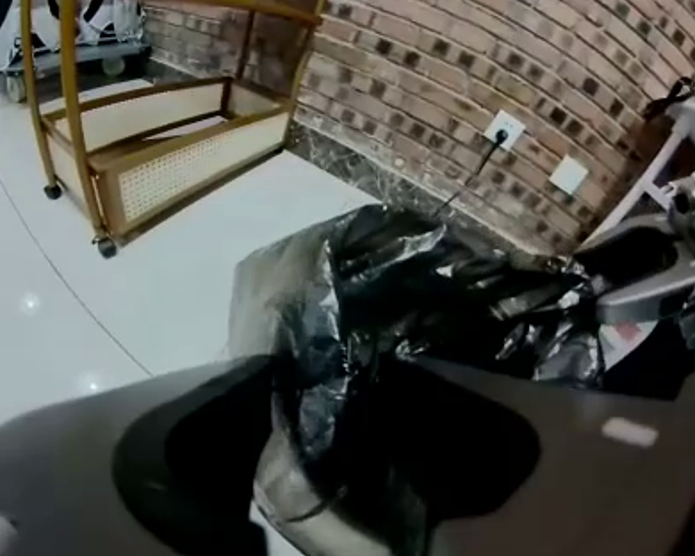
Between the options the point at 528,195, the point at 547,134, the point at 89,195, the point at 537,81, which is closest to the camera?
the point at 89,195

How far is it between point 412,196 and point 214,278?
0.656 meters

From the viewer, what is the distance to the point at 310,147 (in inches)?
33.19

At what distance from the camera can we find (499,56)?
0.514 m

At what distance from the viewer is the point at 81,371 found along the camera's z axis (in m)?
0.290

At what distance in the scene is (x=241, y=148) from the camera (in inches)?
23.76

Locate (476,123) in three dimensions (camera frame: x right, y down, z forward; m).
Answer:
(0.378, -0.419, 0.653)

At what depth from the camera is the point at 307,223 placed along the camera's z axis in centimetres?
68.3

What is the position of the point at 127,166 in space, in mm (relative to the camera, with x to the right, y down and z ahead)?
(-355, -169, 326)

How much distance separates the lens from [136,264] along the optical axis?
422 mm

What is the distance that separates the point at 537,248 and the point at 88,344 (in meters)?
1.175

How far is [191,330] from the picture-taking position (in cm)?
41.1

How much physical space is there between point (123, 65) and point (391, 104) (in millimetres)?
1259

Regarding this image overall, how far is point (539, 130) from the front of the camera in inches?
23.81

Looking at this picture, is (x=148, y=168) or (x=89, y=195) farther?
(x=148, y=168)

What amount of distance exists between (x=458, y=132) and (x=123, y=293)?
901 mm

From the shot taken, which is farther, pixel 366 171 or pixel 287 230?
pixel 366 171

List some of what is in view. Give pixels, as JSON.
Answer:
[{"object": "black trash bag", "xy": [389, 294]}]
